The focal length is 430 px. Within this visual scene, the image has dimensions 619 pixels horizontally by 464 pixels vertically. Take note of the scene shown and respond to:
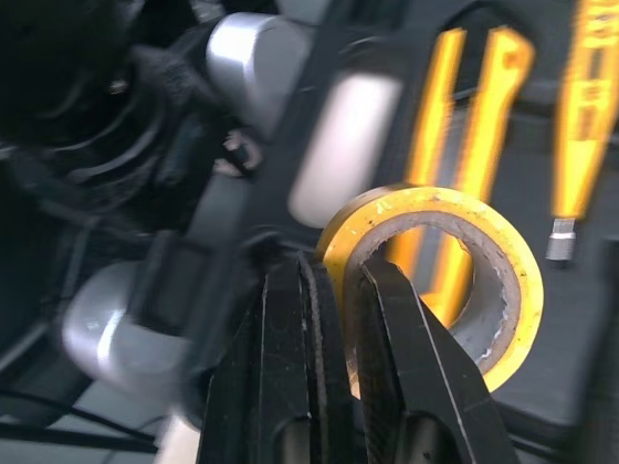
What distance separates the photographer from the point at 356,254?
8.9cm

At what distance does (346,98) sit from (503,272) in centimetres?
11.0

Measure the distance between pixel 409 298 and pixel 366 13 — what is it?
150 millimetres

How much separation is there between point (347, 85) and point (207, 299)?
0.333 ft

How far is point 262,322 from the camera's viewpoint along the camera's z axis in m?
0.068

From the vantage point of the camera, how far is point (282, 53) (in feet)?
1.243

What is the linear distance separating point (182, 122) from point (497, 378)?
8.60 inches

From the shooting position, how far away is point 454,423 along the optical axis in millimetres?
57

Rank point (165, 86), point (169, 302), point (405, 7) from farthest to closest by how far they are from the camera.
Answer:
point (165, 86) > point (405, 7) > point (169, 302)

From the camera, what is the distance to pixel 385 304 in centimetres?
7.4

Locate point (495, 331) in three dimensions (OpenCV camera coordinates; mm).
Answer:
(39, 21, 92)

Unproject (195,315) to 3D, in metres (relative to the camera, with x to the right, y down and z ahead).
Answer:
(-0.037, 0.027, 0.141)

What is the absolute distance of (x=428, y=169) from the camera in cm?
15.7

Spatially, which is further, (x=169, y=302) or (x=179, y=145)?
(x=179, y=145)

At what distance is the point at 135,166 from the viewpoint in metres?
0.235

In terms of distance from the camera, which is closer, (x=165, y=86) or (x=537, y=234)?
(x=537, y=234)

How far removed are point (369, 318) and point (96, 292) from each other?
23.3 cm

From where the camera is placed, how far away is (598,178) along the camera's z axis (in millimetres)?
152

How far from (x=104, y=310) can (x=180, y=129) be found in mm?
118

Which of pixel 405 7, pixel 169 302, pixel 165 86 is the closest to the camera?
pixel 169 302

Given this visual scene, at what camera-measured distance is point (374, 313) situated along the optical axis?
0.248 feet

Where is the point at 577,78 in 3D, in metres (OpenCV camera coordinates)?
(0.100, -0.057, 0.161)

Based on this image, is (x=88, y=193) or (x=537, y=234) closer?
(x=537, y=234)
